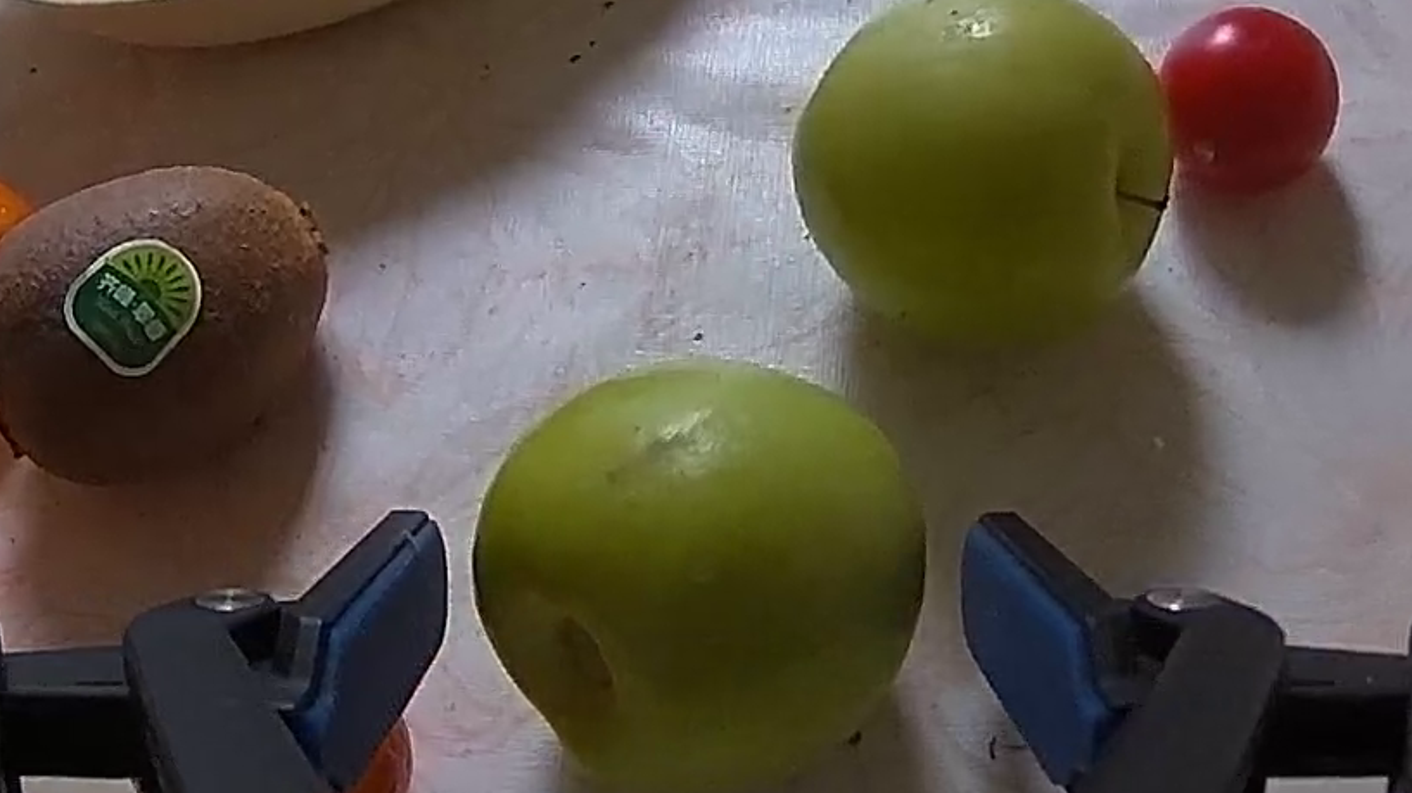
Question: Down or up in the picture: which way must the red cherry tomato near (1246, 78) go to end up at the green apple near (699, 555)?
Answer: down

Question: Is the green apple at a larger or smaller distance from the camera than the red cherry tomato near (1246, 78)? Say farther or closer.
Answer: closer

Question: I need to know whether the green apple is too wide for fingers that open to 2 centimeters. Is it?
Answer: yes

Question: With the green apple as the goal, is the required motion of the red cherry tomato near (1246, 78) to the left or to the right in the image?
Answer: left

